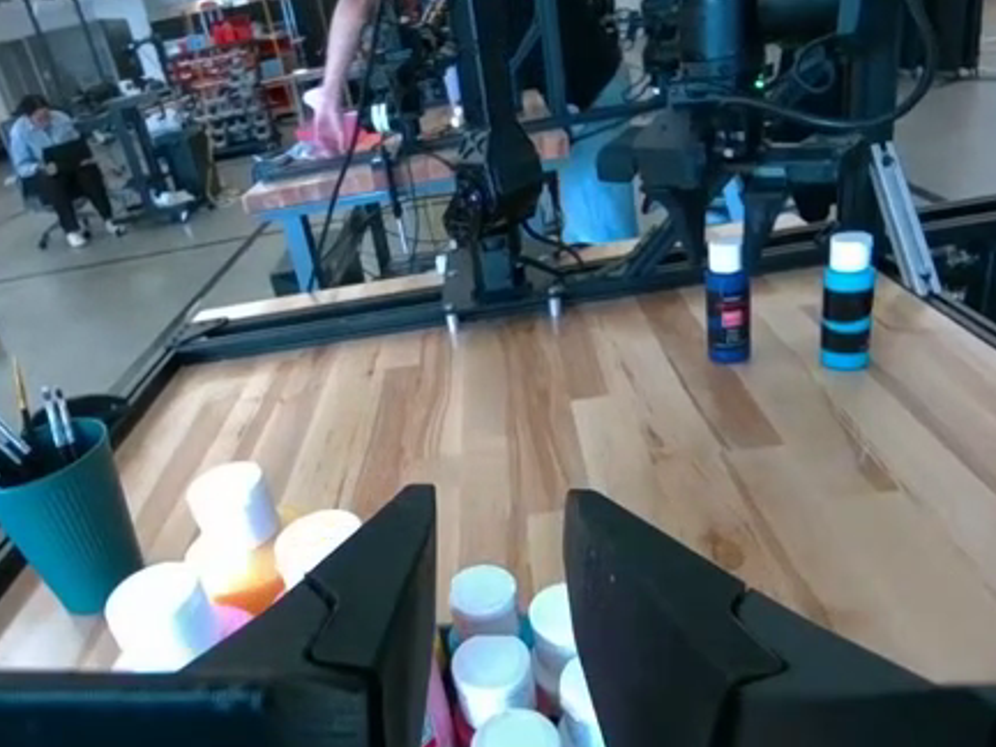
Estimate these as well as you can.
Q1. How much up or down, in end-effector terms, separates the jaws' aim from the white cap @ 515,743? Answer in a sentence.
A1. Aligning the fingers with the white cap @ 515,743, as seen in the wrist camera, takes a vertical move of 0.113 metres down.

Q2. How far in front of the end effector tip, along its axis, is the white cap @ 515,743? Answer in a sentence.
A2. The forward offset of the white cap @ 515,743 from the gripper's fingertips along the tool axis is 0.076 metres.

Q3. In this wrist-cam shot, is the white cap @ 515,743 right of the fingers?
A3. yep

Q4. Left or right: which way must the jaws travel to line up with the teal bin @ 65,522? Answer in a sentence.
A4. The teal bin lies to the gripper's left.

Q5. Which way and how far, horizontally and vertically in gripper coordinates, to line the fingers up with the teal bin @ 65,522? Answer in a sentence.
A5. In the gripper's own frame, pointing the fingers straight at the teal bin @ 65,522 calls for a shift of 0.229 metres left and 0.158 metres down.

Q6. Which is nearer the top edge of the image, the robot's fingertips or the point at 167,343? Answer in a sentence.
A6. The point at 167,343 is nearer the top of the image than the robot's fingertips.

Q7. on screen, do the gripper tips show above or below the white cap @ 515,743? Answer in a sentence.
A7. The gripper tips appear above the white cap @ 515,743 in the image.

